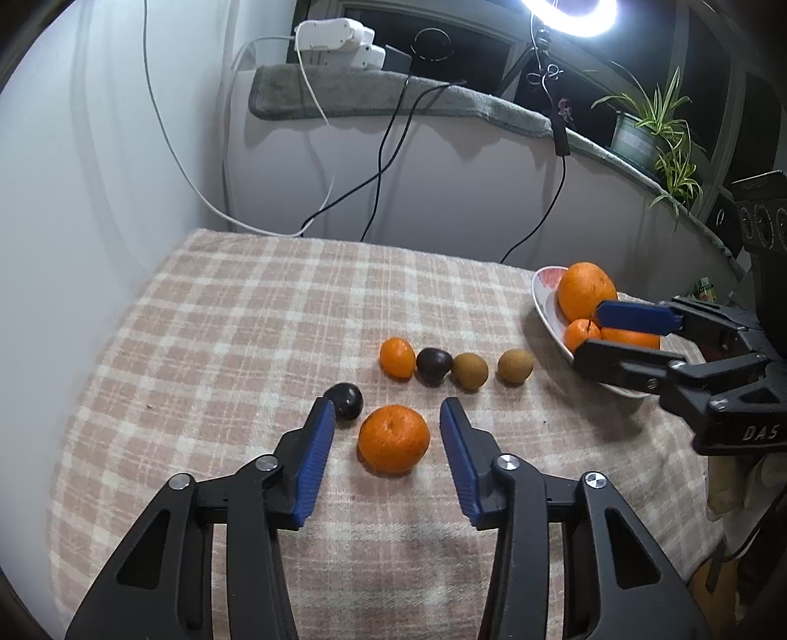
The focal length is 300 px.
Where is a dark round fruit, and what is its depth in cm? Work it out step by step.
Position in the image: (433, 363)
Edge pixels: (421, 379), (443, 350)
Span in the image = √((443 - 421)² + (379 - 350)²) = 36 px
Actual span ≈ 2.5 cm
Depth = focal length × actual span / span in the image = 300 × 2.5 / 36 = 20.8 cm
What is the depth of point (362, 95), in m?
0.309
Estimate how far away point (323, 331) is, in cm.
22.7
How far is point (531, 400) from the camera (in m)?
0.214
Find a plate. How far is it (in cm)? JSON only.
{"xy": [545, 283], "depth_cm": 28.7}
